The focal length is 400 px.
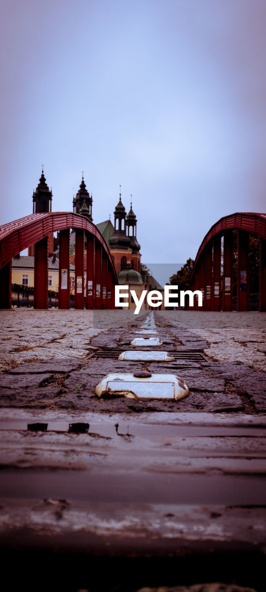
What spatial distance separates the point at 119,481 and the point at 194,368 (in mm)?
1769

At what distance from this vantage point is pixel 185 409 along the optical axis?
1.68 meters

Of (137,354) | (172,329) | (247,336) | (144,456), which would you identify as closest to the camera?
(144,456)

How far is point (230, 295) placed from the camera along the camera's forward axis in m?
20.6

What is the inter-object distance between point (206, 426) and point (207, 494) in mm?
543

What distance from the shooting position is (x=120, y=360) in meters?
3.02

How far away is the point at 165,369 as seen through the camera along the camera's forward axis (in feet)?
8.52

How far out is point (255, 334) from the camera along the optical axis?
5574 millimetres

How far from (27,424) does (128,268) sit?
6578 cm

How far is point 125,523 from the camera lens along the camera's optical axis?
0.77m

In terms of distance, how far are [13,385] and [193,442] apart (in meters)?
1.19

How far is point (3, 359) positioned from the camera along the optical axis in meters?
3.03

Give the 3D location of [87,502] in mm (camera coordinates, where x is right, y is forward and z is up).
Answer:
(-98, 851, -440)

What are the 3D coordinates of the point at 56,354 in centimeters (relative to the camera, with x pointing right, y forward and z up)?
(-63, 326, -48)

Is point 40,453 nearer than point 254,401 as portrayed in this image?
Yes

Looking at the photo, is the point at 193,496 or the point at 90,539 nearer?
the point at 90,539

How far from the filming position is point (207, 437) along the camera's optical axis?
1.30 meters

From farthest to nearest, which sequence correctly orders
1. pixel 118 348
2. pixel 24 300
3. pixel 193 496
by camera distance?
pixel 24 300, pixel 118 348, pixel 193 496

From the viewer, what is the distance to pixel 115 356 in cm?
327

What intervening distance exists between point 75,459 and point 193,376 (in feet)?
4.60

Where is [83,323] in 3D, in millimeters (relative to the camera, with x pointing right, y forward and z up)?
(-991, 7961, -539)

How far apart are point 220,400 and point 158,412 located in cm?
35

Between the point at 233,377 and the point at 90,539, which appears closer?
the point at 90,539
